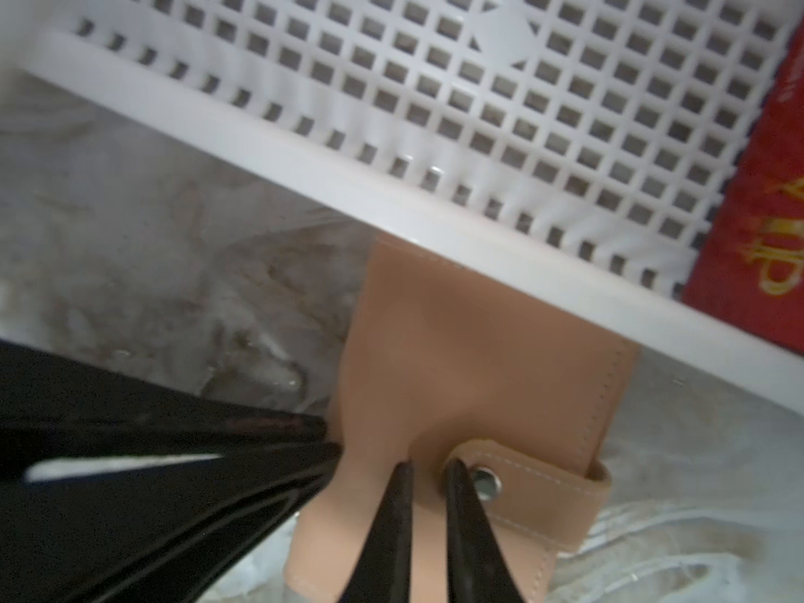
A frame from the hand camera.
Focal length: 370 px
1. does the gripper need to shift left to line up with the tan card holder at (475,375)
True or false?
False.
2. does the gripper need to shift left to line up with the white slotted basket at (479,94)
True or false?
False.
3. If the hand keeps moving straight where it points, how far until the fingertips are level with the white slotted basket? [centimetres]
4.7
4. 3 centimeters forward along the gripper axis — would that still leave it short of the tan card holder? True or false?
False.
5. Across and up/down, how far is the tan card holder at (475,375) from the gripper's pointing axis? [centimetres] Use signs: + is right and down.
[1.2, -2.1]
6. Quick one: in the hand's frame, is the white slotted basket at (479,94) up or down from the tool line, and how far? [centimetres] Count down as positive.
-8.3
